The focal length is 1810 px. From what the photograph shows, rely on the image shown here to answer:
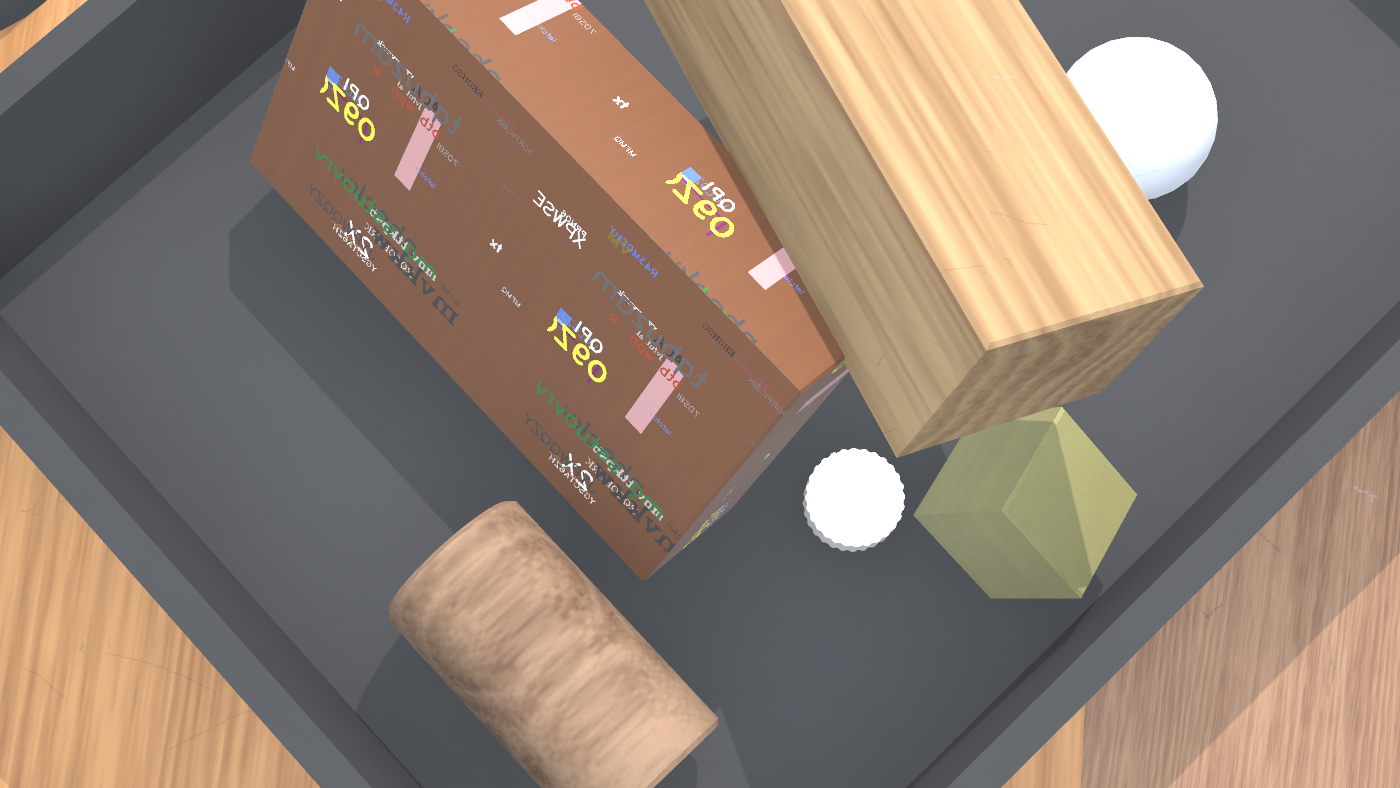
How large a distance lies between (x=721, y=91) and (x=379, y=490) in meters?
0.155

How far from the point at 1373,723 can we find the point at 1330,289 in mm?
124

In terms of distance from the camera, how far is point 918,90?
16.28 inches

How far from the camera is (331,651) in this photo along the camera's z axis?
0.505 meters

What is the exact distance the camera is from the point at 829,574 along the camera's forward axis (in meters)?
0.509

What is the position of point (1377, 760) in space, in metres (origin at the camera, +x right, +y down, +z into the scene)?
(0.188, 0.102, 0.502)

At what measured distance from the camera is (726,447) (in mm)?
441

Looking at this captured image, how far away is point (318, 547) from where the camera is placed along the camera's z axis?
1.674 ft

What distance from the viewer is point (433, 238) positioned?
473 mm

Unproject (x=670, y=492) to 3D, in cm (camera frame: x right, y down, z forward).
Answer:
(-0.8, 2.5, 46.2)

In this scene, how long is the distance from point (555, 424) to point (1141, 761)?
18.7cm

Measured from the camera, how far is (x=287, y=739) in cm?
42.9

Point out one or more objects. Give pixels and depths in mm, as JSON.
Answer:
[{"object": "ball", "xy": [1150, 108], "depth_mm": 488}, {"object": "cap", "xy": [853, 499], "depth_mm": 500}]

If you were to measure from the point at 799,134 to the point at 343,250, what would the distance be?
14.6 centimetres

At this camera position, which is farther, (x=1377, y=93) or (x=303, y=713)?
(x=1377, y=93)

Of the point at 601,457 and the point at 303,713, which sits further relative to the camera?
the point at 601,457

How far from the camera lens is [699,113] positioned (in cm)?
53.5

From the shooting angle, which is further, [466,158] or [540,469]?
[540,469]
